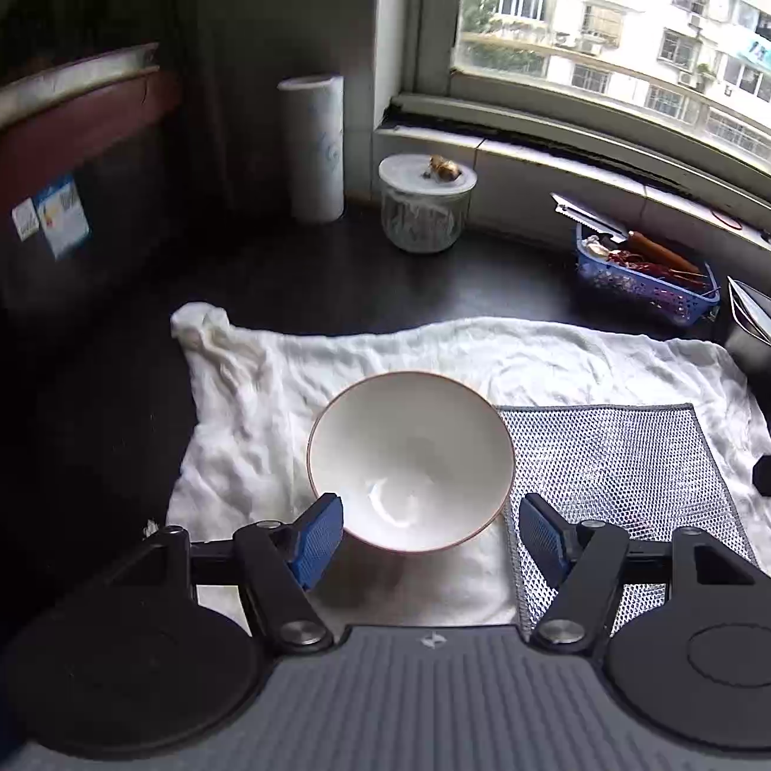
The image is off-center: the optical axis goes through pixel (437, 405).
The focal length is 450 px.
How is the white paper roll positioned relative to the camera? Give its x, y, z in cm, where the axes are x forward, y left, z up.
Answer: (37.0, 12.2, 30.0)
